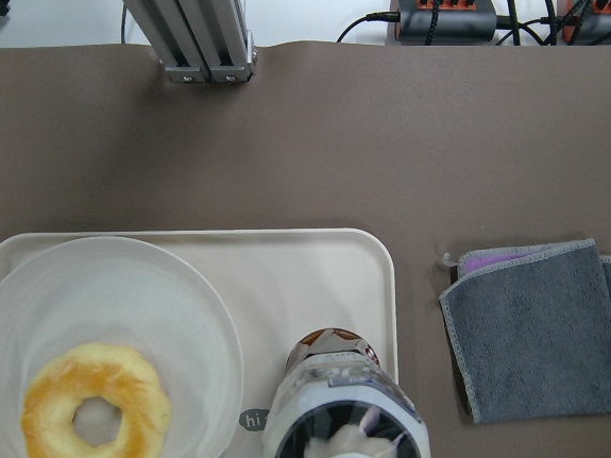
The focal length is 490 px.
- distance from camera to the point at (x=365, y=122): 15.4 inches
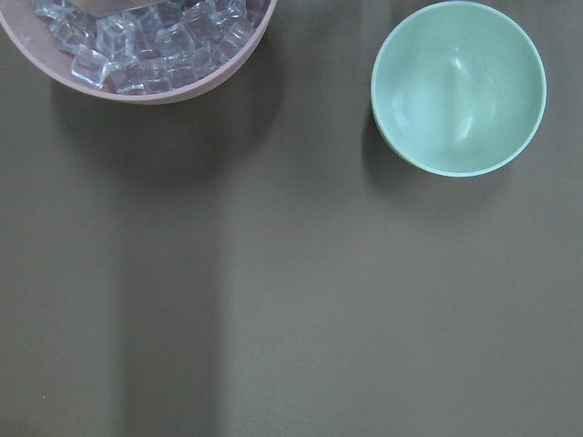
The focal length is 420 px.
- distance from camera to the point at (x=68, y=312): 14.7 inches
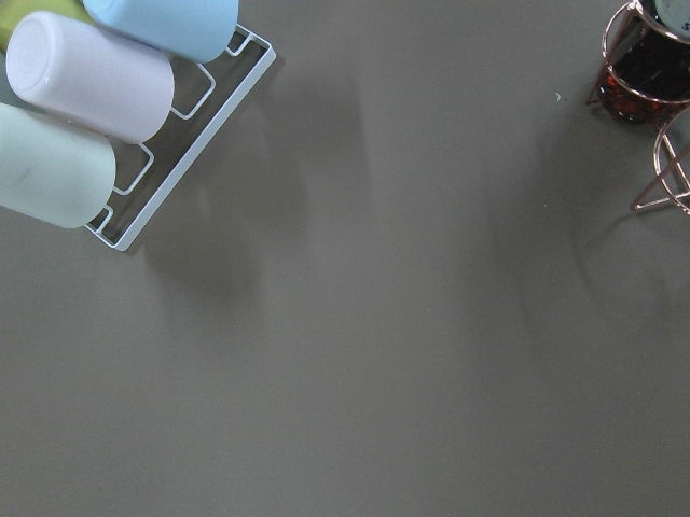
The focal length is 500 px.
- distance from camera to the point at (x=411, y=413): 14.3 inches
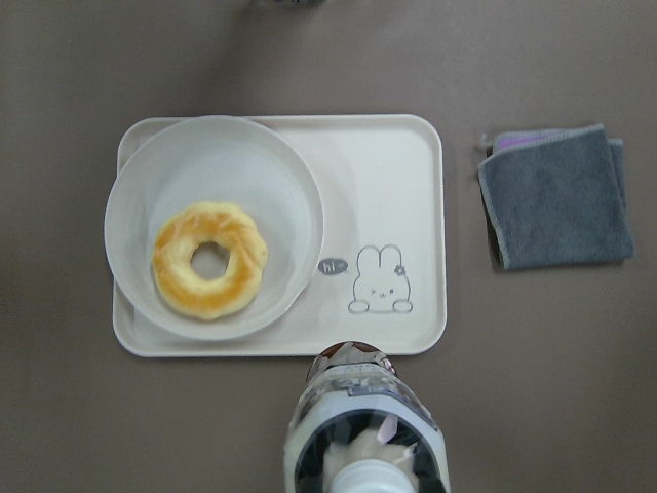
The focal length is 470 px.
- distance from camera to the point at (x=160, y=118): 18.3 inches
